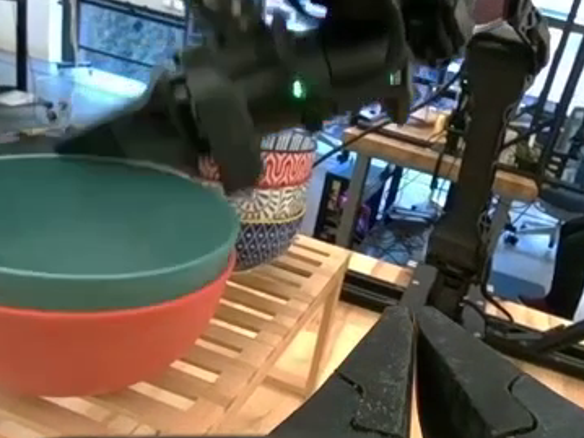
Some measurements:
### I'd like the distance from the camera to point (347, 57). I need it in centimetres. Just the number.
31

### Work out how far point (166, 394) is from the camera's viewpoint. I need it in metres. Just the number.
0.30

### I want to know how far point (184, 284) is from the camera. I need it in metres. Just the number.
0.25

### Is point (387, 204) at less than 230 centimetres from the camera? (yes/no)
No

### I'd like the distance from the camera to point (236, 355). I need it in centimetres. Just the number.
35

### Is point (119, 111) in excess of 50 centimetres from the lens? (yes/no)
No

